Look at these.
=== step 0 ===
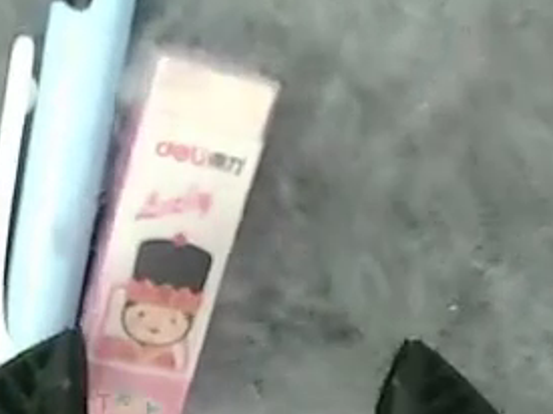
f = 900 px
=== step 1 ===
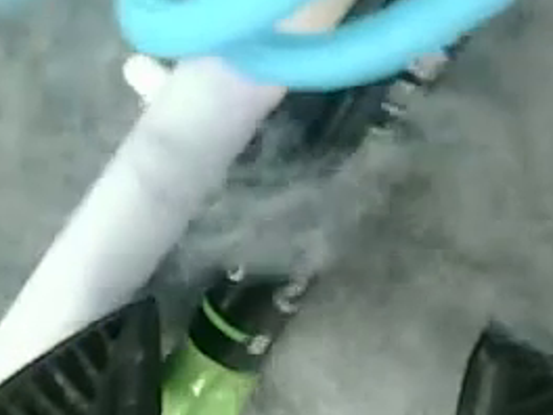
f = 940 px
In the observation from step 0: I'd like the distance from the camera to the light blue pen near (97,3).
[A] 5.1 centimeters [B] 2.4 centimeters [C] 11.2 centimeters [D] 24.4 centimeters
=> [C] 11.2 centimeters
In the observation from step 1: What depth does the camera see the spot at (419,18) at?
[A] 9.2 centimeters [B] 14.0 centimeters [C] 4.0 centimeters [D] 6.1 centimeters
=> [A] 9.2 centimeters
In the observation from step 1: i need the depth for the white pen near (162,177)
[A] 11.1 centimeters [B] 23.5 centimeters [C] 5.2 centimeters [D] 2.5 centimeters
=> [A] 11.1 centimeters
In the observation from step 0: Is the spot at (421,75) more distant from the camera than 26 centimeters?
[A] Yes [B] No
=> [B] No
